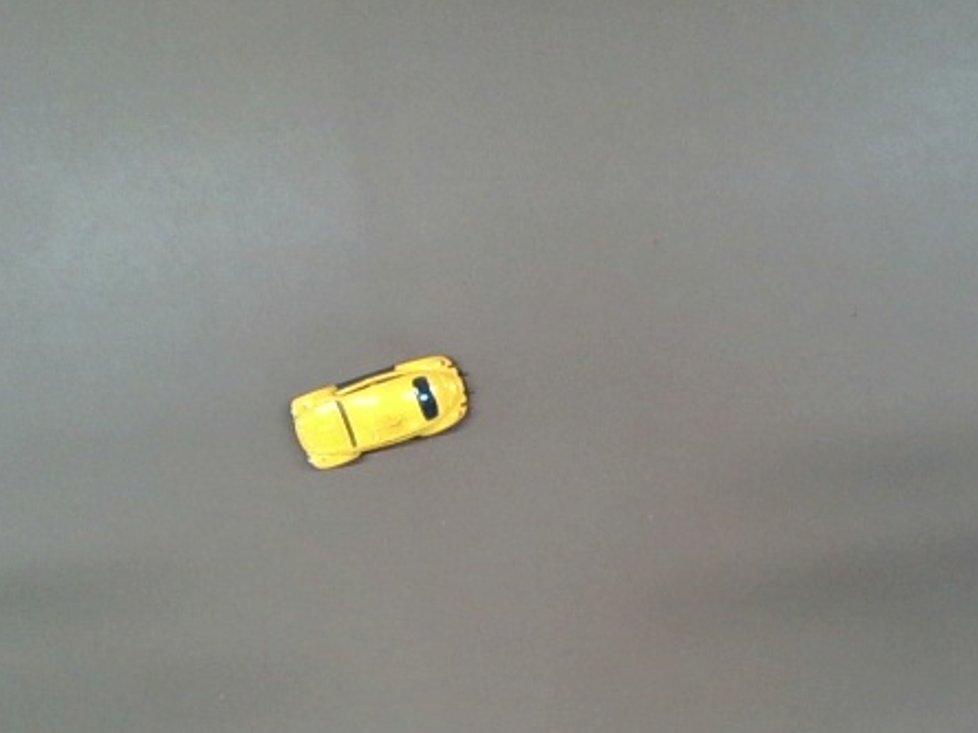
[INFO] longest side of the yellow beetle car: 10.5 cm
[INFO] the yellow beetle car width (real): 4.3 cm
